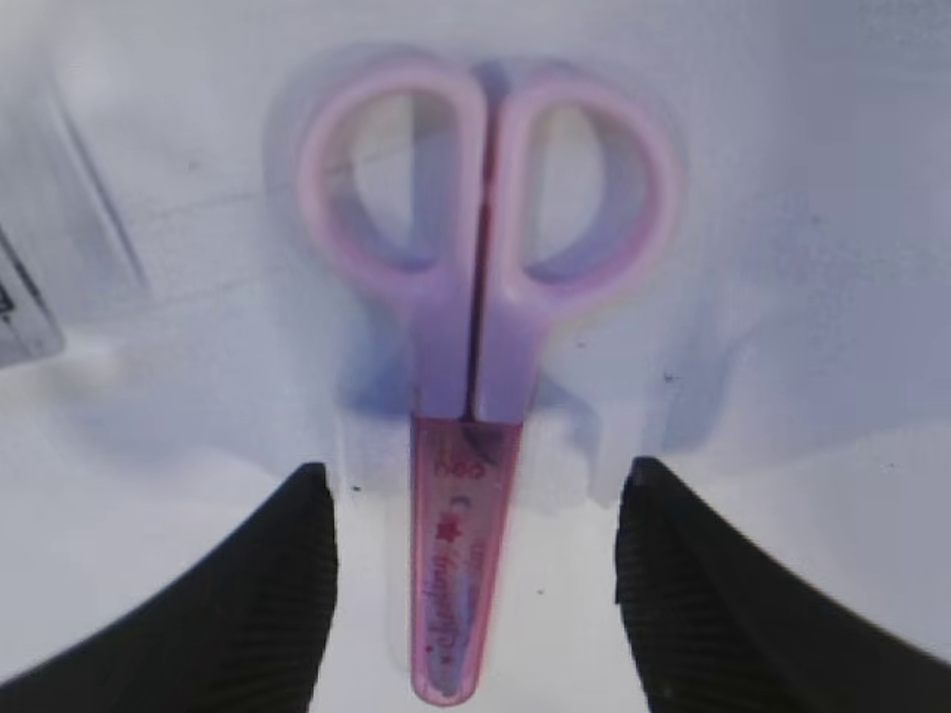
In the camera on the hand, the pink scissors is how much up or down from the gripper center line in mm? Number only. Use signs: + is up.
Answer:
+30
Which way is the pink scissors from the fingertips, left or right, and how far in mm? Number only. Count right as positive.
Answer:
+1
